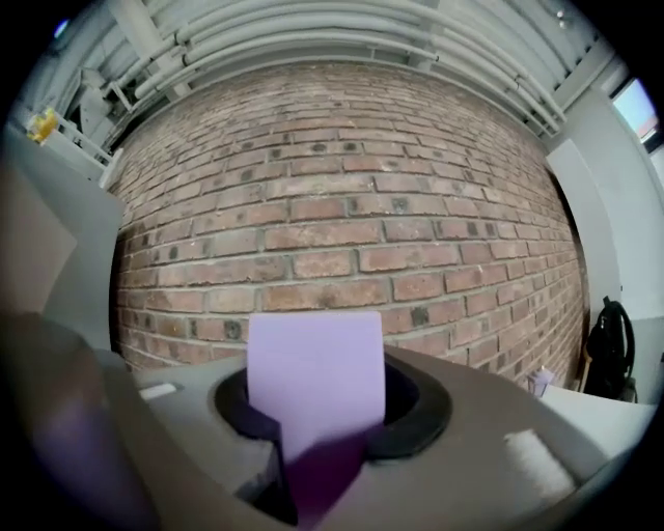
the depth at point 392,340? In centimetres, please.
26.5 centimetres.
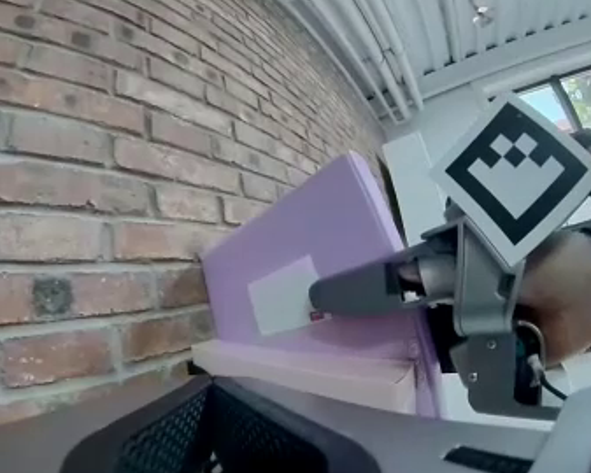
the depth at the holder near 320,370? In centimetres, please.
19.6 centimetres.
